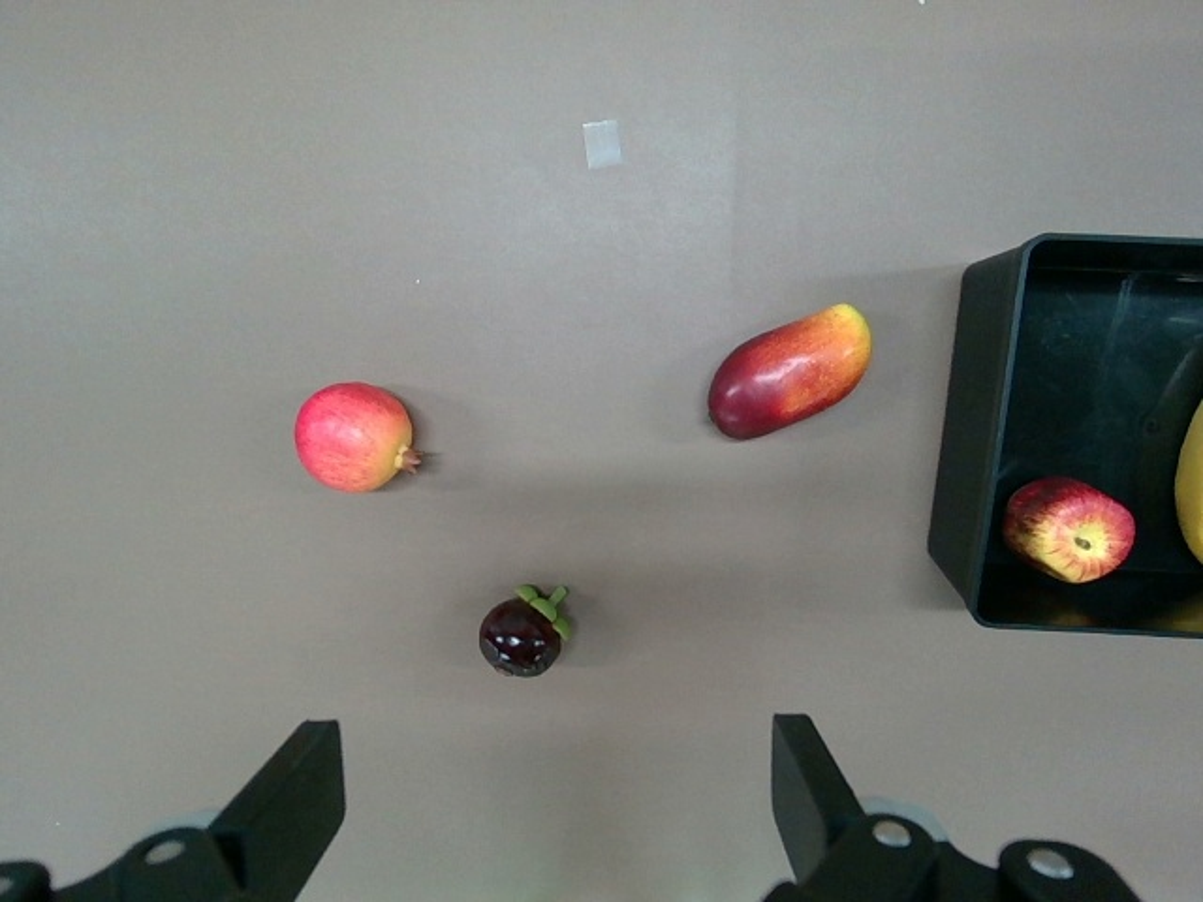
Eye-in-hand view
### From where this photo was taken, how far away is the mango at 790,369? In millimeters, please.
469 mm.

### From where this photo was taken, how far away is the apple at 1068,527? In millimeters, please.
480 mm.

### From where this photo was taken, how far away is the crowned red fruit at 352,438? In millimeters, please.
481 mm.

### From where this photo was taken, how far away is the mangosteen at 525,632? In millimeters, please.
517 mm.

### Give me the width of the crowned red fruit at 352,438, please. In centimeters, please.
7.8 cm.

